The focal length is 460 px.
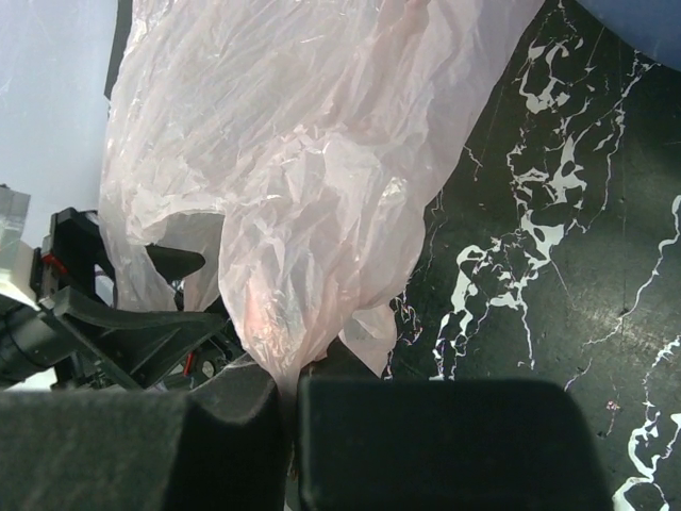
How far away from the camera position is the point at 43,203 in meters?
0.681

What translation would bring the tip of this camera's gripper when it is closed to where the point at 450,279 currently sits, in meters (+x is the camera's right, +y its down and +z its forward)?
(0.092, -0.002, 0.190)

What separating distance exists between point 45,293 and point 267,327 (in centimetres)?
26.3

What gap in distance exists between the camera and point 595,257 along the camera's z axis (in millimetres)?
277

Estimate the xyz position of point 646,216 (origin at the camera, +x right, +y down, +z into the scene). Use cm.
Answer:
(17.0, -2.2, 25.9)

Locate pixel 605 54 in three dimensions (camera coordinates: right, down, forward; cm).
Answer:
(15.0, -11.3, 26.3)

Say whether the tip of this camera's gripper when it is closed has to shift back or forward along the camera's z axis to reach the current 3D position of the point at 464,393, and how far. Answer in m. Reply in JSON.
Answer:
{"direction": "back", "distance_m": 0.114}

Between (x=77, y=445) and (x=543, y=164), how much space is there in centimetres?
30.5

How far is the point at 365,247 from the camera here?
0.398 ft

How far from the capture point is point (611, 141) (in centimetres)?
26.6

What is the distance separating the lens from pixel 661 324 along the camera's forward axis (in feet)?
0.851

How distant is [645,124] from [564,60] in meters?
0.060

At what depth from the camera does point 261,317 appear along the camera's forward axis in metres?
0.108

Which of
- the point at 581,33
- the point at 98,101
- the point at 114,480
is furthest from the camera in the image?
the point at 98,101

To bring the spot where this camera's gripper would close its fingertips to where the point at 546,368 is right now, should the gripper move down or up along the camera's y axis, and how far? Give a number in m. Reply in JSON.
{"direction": "down", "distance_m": 0.055}

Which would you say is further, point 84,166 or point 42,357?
point 84,166

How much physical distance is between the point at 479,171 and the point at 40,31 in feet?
1.982

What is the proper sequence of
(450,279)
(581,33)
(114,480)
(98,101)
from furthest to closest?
1. (98,101)
2. (450,279)
3. (581,33)
4. (114,480)

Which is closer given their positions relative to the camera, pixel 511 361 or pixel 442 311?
pixel 511 361

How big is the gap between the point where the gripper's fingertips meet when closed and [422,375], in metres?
0.239

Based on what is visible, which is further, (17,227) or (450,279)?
(450,279)

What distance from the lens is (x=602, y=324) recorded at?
27.8cm

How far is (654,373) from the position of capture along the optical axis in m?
0.264

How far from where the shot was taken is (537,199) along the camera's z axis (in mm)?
294

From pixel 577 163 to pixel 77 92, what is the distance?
662mm

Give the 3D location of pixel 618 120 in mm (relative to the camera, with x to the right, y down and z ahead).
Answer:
(156, -76, 262)

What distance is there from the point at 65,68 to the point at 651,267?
2.350 feet
